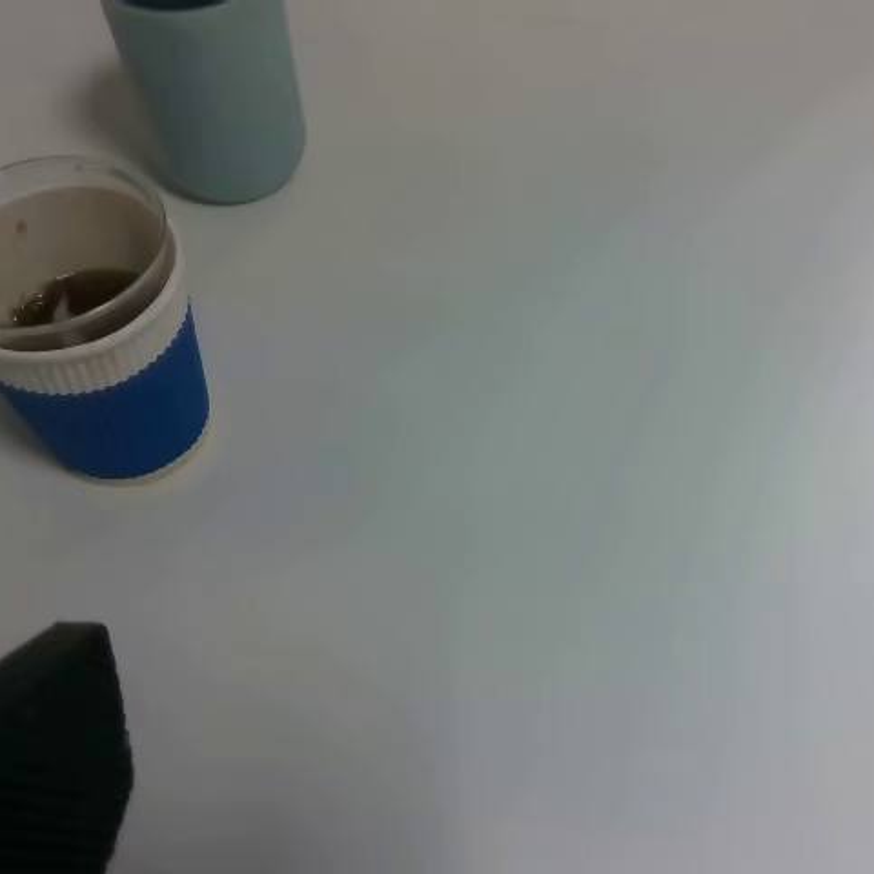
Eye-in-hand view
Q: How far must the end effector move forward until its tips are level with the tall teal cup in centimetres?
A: 32.1 centimetres
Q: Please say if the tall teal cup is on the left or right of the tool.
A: left
